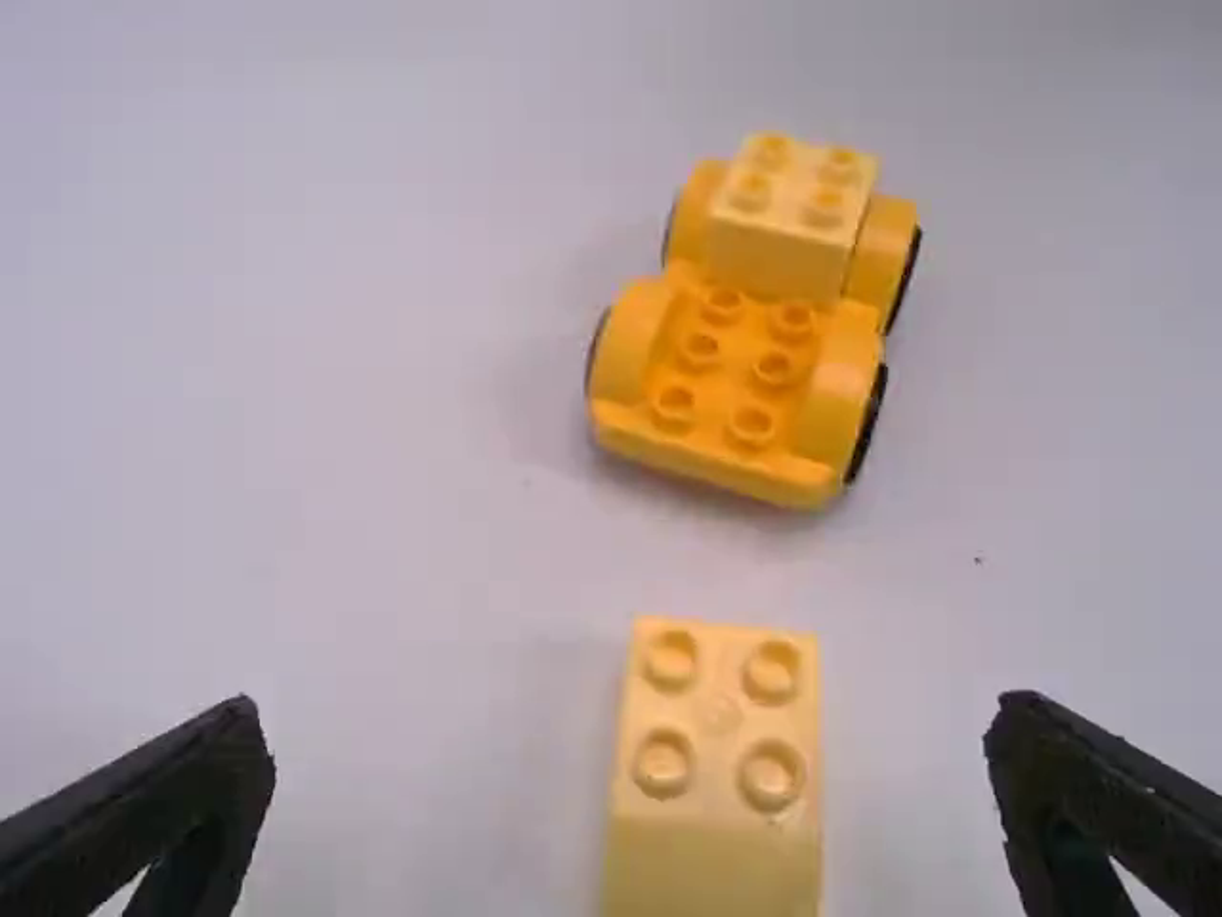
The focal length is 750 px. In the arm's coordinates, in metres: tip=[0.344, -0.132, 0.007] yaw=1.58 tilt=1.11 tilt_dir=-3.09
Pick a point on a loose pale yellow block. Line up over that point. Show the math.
Loose pale yellow block: pixel (716, 841)
Spot straight below the gripper: (644, 780)
Offset right in the picture ≈ 0.011 m
Offset up in the picture ≈ -0.009 m
Picture right, in the arm's axes = (cos(yaw), sin(yaw)) = (cos(1.58), sin(1.58)) = (-0.009, 1.000)
Picture up, in the arm's axes = (-sin(yaw), cos(yaw)) = (-1.000, -0.009)
Move = offset right × picture right + offset up × picture up = 0.011 × (-0.009, 1.000) + (-0.009) × (-1.000, -0.009) = (0.009, 0.011) m
New position = tip + move = (0.344, -0.132) + (0.009, 0.011) = (0.353, -0.121) m
Distance to move = √(0.009² + 0.011²) = 0.014 m
Lined up already (within 0.02 m)? 0.014 < 0.02, so yes
